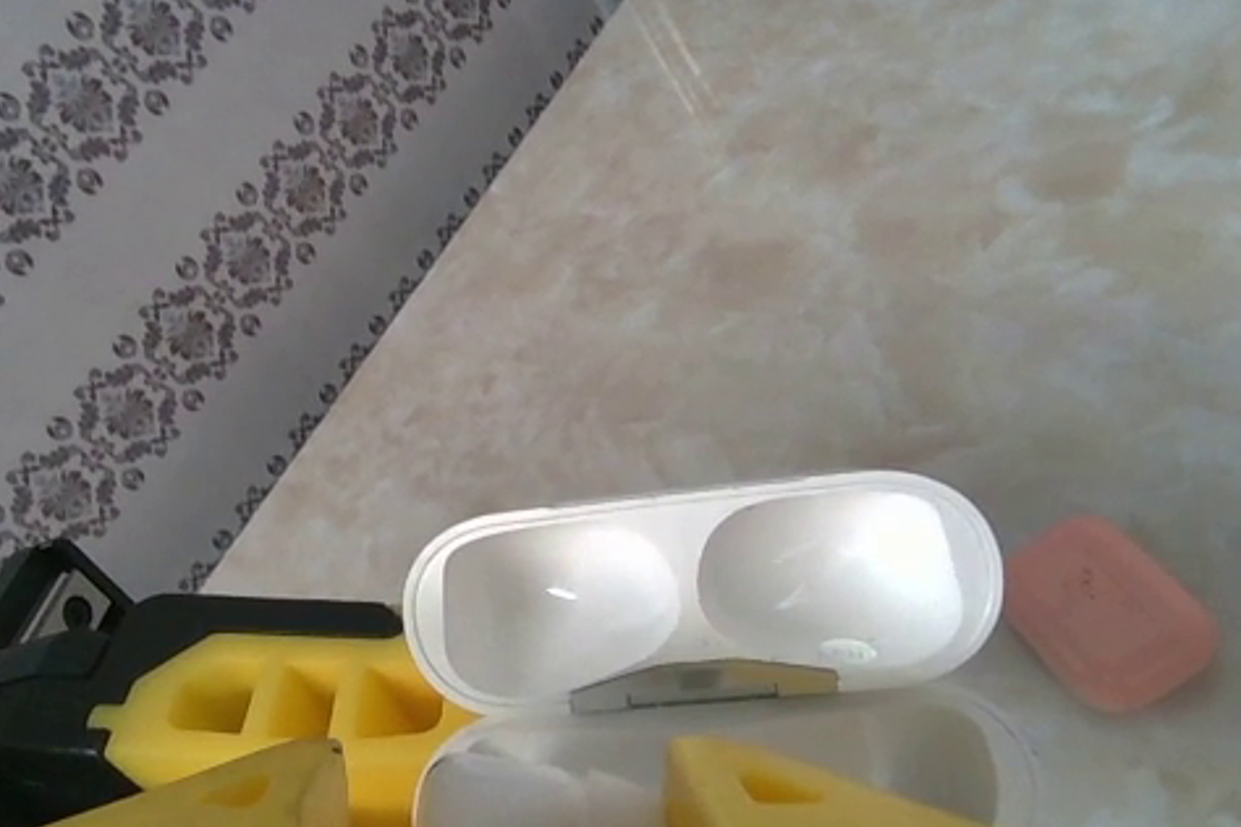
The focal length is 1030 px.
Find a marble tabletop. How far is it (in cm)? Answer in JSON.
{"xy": [920, 155], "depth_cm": 48.5}
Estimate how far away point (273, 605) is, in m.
0.137
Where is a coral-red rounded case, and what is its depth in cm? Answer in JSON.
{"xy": [1108, 613], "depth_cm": 30.9}
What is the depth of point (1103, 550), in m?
0.320
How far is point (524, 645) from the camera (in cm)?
11.0
